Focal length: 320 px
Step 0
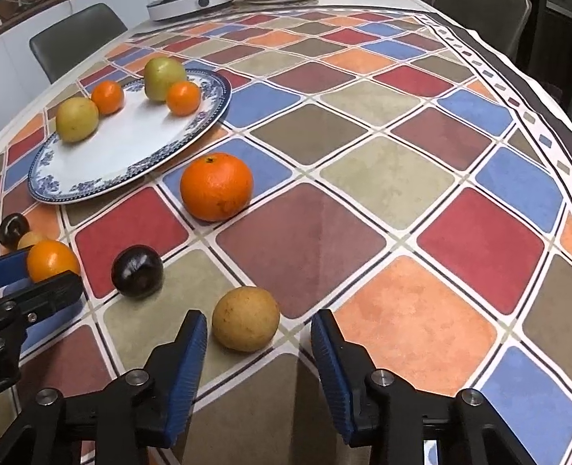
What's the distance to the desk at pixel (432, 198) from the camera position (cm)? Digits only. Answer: 17.6
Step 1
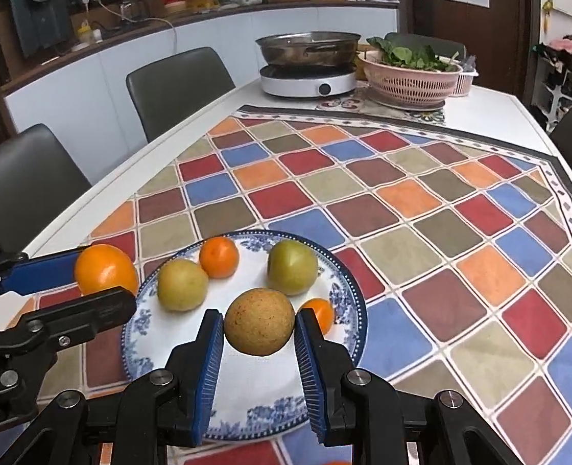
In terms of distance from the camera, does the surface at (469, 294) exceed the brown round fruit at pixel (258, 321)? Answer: Yes.
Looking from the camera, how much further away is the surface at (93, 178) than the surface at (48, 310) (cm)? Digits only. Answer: 87.1
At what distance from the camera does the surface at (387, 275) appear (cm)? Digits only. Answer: 29.8
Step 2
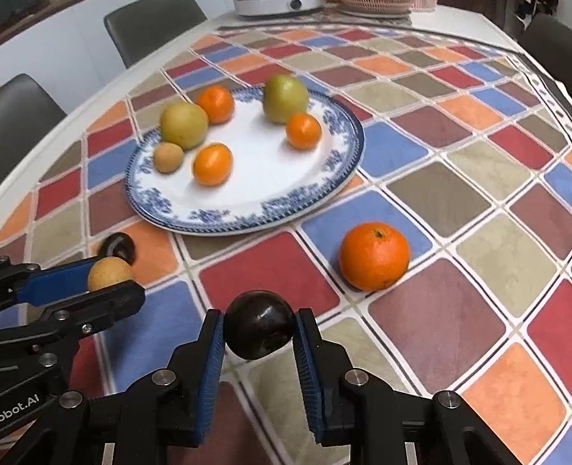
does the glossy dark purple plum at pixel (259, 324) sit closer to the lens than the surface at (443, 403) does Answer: No.
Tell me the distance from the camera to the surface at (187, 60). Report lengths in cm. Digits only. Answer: 50.2
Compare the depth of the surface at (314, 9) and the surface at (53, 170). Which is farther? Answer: surface at (314, 9)
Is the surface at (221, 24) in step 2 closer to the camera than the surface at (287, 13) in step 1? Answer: Yes.
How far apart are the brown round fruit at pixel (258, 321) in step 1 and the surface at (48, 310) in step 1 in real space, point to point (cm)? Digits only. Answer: 8.6
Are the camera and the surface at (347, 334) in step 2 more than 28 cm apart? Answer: No.
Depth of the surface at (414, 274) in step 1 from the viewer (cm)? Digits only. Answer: 29.6
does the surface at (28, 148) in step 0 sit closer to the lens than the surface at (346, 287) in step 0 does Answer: No.
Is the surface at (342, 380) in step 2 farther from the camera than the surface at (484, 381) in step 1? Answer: No.
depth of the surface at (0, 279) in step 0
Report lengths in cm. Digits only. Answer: 12.8
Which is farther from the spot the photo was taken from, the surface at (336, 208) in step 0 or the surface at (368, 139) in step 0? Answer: surface at (368, 139) in step 0
